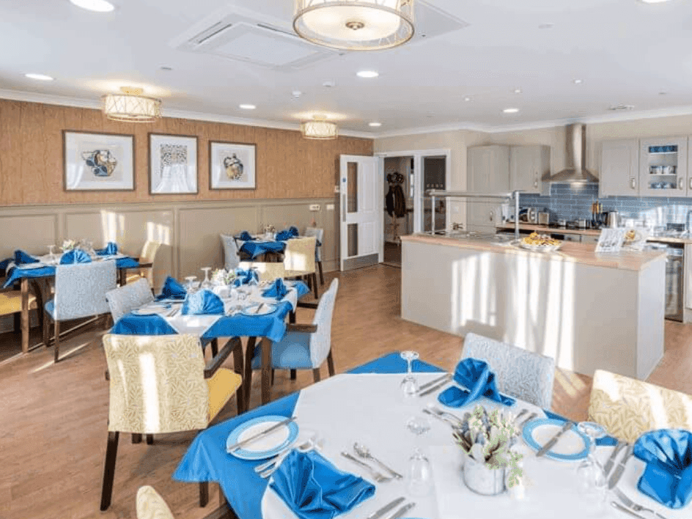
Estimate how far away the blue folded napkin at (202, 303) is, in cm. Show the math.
Edge pixels: (182, 307), (224, 306)
Physical span: about 26.4 cm
Apparent span = sqrt((224 - 182)^2 + (307 - 306)^2) = 42 px
Focal length: about 460 px
Distance = focal length * physical span / apparent span = 460 * 26.4 / 42 = 289.1 cm
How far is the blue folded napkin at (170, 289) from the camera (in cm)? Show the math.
Edge pixels: (157, 296), (185, 296)
Physical span: about 20.2 cm
Apparent span = 185 - 157 = 28 px
Distance = focal length * physical span / apparent span = 460 * 20.2 / 28 = 331.9 cm
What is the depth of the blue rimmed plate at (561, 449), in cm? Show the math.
Edge pixels: (523, 428), (591, 450)
Physical span: about 23.3 cm
Apparent span = sqrt((591 - 523)^2 + (450 - 428)^2) = 71 px
Distance = focal length * physical span / apparent span = 460 * 23.3 / 71 = 151.0 cm
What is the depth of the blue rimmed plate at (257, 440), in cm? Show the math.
Edge pixels: (225, 444), (298, 431)
Physical span: about 24.0 cm
Apparent span = sqrt((298 - 225)^2 + (444 - 431)^2) = 74 px
Distance = focal length * physical span / apparent span = 460 * 24.0 / 74 = 149.2 cm
